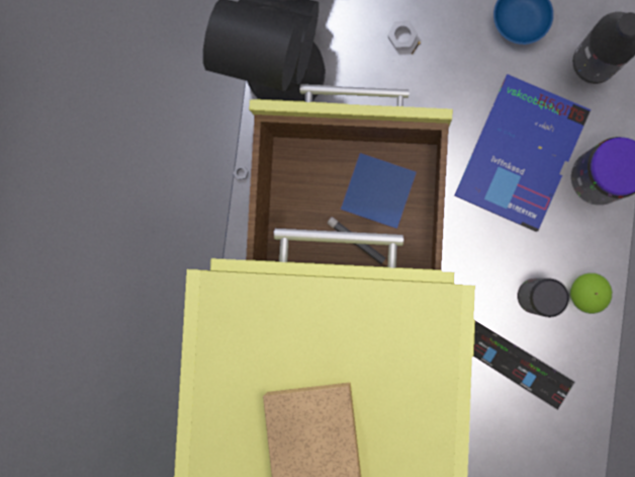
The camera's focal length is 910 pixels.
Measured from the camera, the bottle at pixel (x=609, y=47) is 1.18 meters away.
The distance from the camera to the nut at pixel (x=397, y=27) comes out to 1.35 meters.
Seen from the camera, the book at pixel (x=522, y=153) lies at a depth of 1.32 meters.
